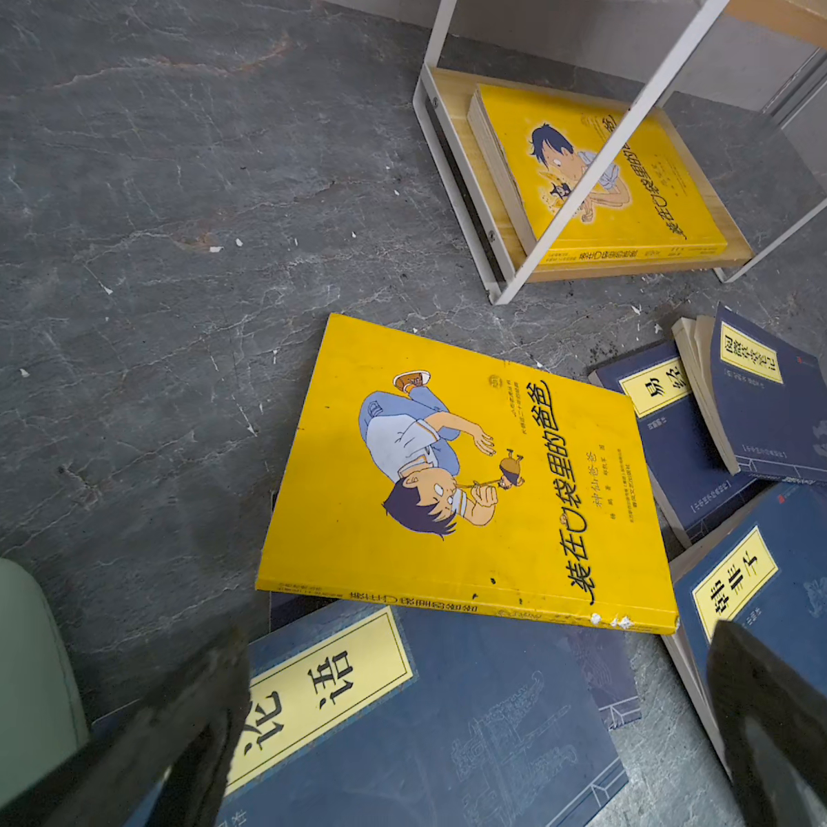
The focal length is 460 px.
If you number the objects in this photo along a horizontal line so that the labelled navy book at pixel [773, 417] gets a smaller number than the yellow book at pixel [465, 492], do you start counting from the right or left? right
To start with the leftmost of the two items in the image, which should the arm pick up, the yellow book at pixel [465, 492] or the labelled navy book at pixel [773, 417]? the yellow book
